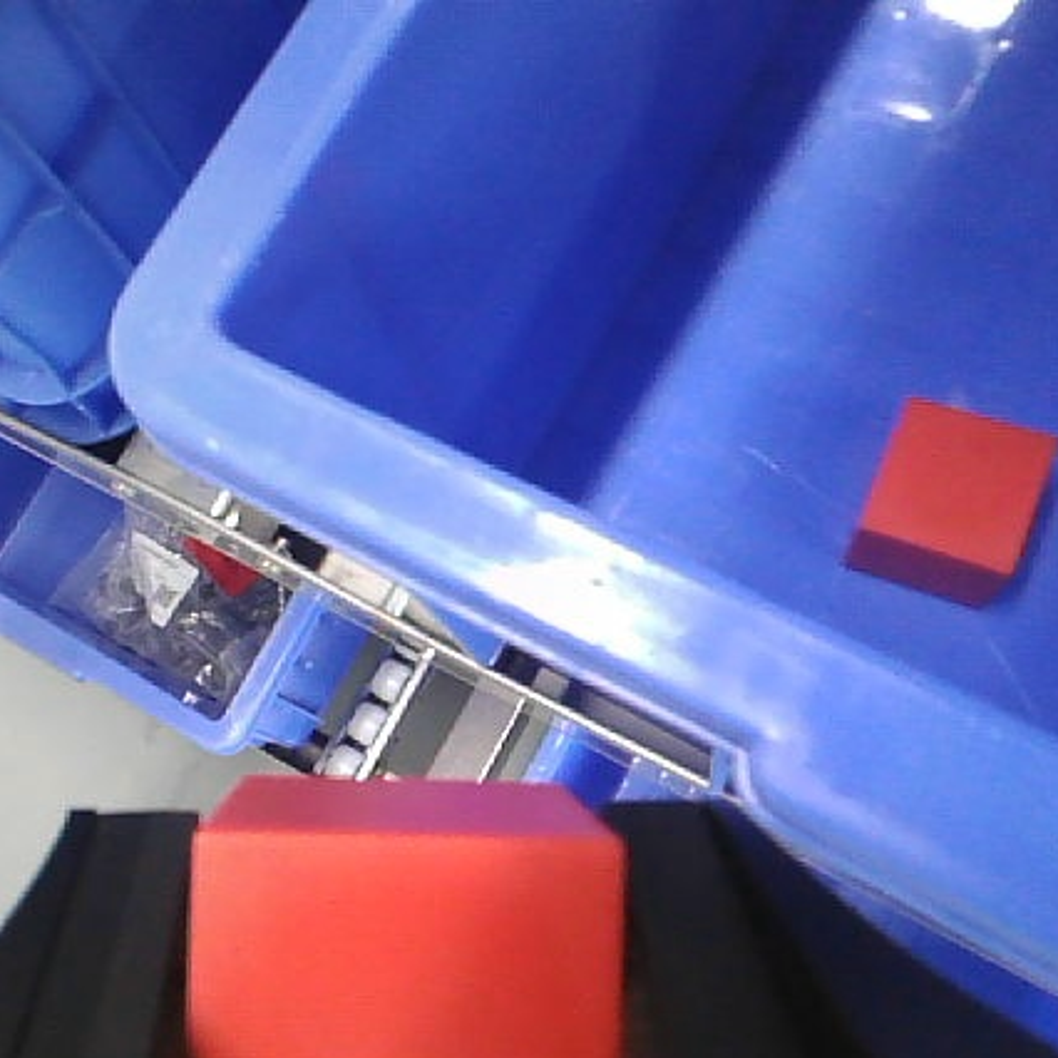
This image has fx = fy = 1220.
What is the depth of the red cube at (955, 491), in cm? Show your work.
True size ≈ 4.6 cm
Endpoints: (923, 590), (981, 415)
Apparent size = √((981 - 923)² + (590 - 415)²) = 184 px
Depth = focal length · true size / apparent size = 1220 · 4.6 / 184 = 30.5 cm
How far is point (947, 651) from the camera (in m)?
0.315
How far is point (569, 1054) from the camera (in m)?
0.091
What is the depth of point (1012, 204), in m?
0.354
